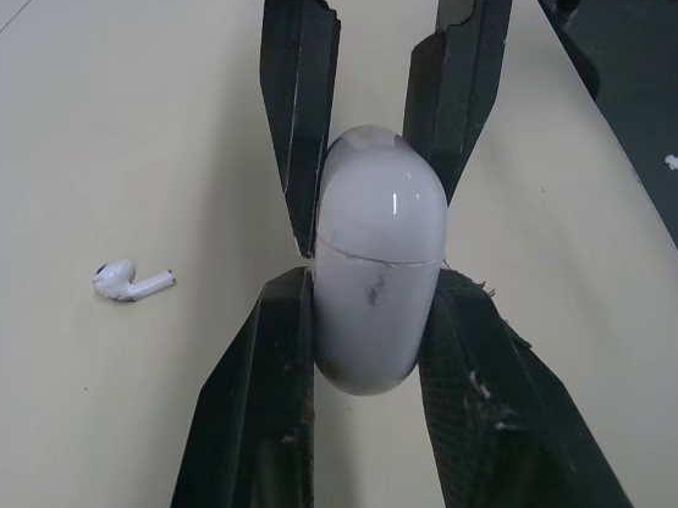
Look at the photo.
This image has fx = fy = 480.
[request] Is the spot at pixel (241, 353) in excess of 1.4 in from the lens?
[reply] yes
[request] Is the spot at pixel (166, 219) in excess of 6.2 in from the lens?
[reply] yes
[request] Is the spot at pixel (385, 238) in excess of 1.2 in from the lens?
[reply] yes
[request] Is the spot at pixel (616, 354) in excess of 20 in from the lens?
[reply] no
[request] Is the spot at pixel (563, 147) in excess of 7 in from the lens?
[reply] yes
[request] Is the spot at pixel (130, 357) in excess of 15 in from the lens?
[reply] no
